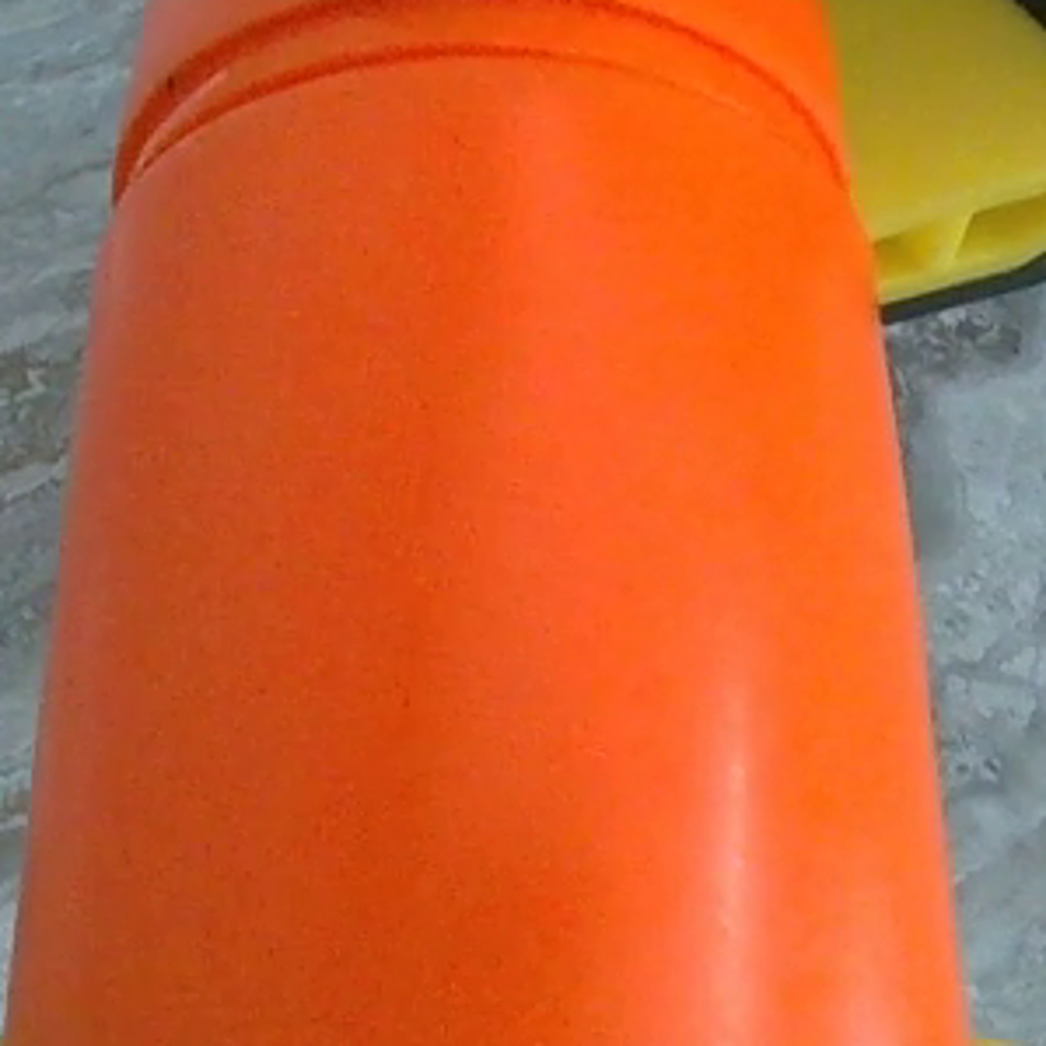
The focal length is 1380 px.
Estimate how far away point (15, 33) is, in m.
0.416
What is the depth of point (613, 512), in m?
0.065
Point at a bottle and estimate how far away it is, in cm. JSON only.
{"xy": [488, 732], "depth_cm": 6.0}
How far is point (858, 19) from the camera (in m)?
0.119
